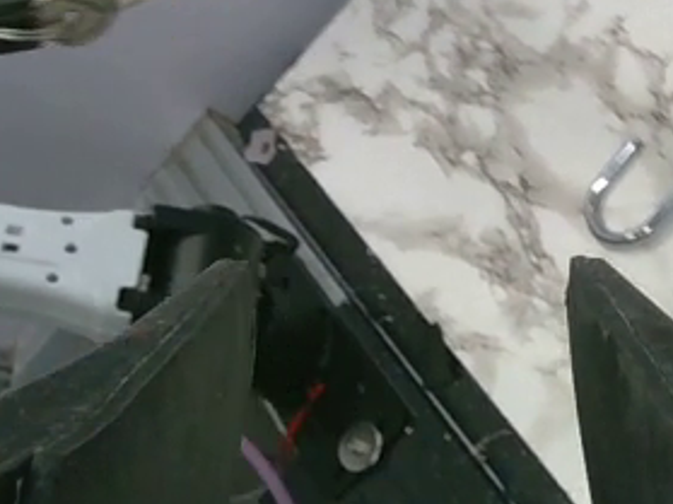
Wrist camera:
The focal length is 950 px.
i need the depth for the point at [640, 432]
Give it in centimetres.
About 9.2 centimetres from the camera.
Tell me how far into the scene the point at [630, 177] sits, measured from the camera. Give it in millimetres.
Roughly 524 millimetres from the viewpoint.
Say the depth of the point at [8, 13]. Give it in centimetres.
The point at [8, 13] sits about 19.7 centimetres away.
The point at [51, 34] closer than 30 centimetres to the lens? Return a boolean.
True
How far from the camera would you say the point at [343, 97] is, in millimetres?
Somewhere near 726 millimetres.
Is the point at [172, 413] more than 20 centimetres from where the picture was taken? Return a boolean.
False
